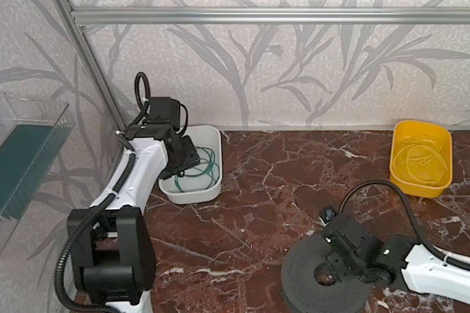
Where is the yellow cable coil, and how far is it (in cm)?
(423, 158), 113.5 cm
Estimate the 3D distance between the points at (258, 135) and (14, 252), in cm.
68.3
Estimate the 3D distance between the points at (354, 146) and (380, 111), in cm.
14.9
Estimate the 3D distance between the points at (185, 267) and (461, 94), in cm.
93.7
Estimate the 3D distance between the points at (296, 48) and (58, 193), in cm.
70.4
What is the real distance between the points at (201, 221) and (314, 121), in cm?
48.6
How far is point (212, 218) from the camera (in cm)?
103.0
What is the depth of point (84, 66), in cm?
104.9
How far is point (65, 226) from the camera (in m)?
0.982
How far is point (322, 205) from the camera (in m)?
1.064
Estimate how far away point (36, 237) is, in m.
0.875
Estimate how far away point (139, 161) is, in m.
0.622
